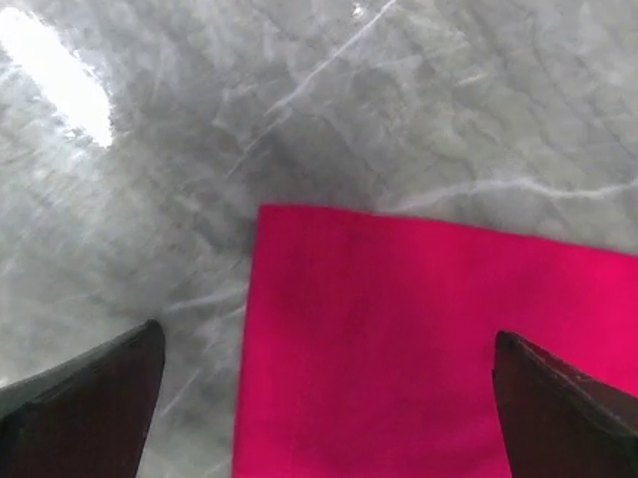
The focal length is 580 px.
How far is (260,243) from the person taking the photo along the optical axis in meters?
0.147

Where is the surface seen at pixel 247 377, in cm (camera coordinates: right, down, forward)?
(-2.0, 3.9, 16.0)

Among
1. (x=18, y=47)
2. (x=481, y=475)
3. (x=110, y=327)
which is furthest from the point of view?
(x=481, y=475)

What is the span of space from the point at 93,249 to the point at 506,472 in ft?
0.458

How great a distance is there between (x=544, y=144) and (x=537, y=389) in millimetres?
63

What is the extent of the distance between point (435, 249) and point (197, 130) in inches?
2.61

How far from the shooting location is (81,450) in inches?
4.15

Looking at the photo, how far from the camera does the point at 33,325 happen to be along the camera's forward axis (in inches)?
5.96

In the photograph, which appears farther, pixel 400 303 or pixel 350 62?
pixel 400 303

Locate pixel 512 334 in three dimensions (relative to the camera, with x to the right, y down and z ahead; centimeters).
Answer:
(4.7, 2.3, 13.6)

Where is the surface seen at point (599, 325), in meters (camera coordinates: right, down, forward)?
(0.081, 0.025, 0.160)

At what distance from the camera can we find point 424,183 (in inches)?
5.66

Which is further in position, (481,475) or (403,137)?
(481,475)

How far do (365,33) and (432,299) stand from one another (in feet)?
0.229

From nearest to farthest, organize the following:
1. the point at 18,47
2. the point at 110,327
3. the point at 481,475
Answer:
the point at 18,47 → the point at 110,327 → the point at 481,475

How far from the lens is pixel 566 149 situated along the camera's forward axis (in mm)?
143

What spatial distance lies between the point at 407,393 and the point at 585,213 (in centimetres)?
7.0

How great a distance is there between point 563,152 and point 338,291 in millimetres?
68

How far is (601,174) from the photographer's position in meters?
0.145

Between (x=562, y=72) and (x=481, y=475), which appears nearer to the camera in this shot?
(x=562, y=72)

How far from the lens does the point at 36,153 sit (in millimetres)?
137

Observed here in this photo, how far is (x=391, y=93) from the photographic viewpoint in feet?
0.446

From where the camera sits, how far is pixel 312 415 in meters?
0.165
